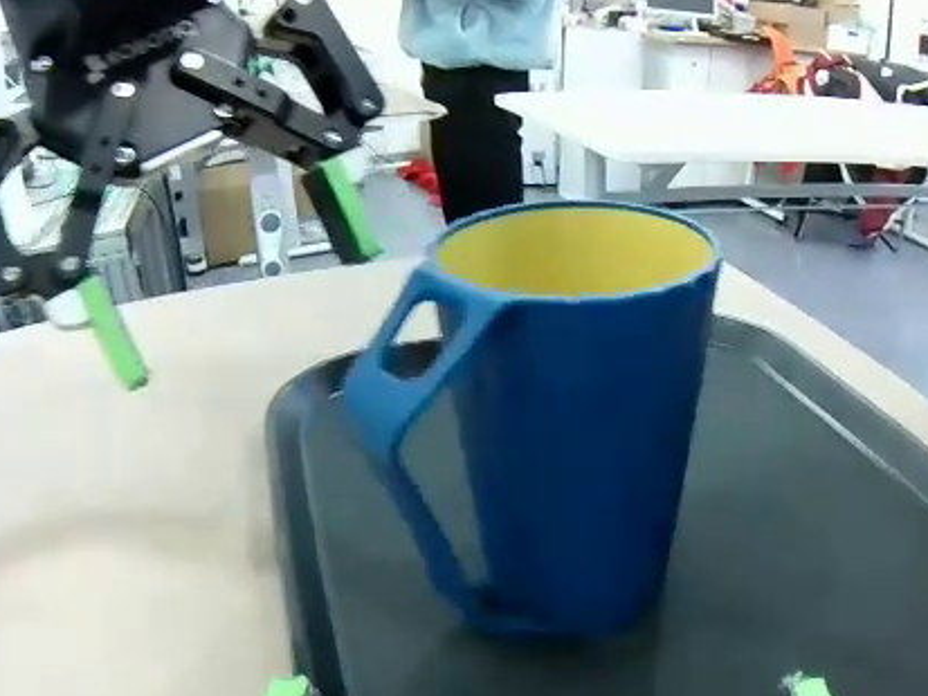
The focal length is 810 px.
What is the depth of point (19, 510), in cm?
31.0
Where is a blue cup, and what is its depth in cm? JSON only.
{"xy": [576, 304], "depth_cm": 17.9}
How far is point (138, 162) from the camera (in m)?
0.221
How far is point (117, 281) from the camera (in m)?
1.262
